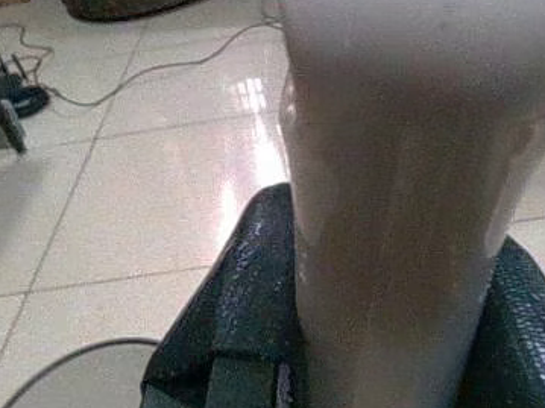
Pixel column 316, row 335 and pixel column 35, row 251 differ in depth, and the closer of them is pixel column 316, row 335.
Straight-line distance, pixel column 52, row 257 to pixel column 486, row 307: 118.9 centimetres.
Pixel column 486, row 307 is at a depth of 6.7 centimetres.
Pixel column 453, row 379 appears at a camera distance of 6.7 centimetres.
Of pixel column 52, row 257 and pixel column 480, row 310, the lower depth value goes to pixel column 480, row 310.
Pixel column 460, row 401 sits 7.0 centimetres from the camera.
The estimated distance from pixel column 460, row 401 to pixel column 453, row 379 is 0.5 centimetres.
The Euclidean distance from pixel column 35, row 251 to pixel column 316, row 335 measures 122.1 centimetres.
